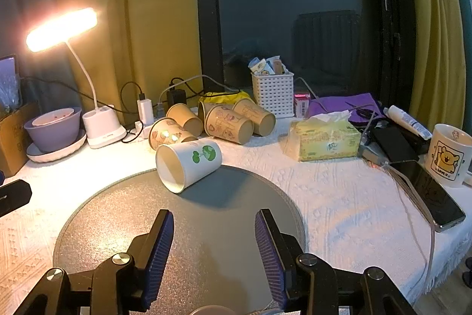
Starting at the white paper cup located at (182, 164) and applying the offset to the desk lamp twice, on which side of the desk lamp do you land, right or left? Left
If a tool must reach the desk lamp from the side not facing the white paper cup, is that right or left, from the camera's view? Left
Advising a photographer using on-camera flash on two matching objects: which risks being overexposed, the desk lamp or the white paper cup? The white paper cup
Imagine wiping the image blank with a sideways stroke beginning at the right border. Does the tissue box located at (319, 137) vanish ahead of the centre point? Yes
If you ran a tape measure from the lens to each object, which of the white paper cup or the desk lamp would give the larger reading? The desk lamp
